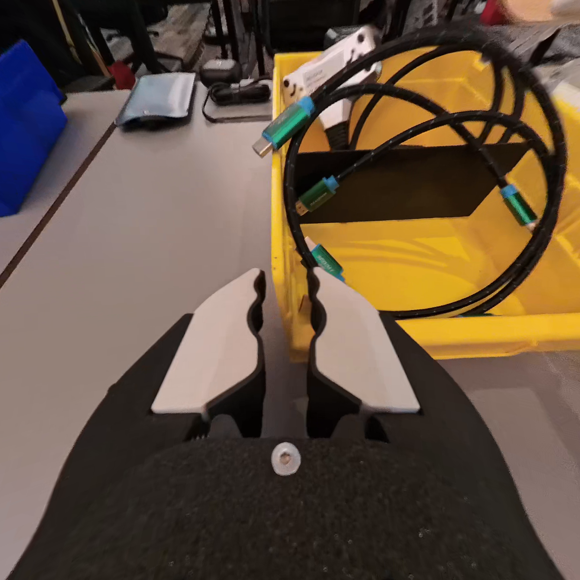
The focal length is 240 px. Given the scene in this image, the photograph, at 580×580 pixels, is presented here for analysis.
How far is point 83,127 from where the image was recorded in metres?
0.419

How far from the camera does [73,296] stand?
222mm

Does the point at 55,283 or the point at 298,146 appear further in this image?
the point at 55,283

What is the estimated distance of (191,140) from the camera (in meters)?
0.366

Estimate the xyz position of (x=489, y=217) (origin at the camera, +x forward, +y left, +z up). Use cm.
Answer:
(23.1, -19.0, 6.9)

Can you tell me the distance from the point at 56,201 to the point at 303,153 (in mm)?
326

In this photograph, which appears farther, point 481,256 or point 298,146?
point 481,256

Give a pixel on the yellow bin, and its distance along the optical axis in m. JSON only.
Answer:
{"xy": [282, 238], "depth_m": 0.114}

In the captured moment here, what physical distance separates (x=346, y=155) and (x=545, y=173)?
137 millimetres

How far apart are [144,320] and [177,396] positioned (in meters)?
0.170

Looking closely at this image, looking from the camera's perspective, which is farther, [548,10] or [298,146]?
[548,10]

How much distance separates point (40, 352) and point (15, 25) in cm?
89.4

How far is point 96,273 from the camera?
235 millimetres

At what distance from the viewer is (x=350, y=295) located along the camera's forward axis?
0.339 feet

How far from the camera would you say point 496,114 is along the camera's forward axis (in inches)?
6.41

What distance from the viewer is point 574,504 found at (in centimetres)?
13.6

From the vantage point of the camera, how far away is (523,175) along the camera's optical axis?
0.200 meters

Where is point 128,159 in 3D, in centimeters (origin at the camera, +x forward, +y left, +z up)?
(34.3, 22.8, 18.4)
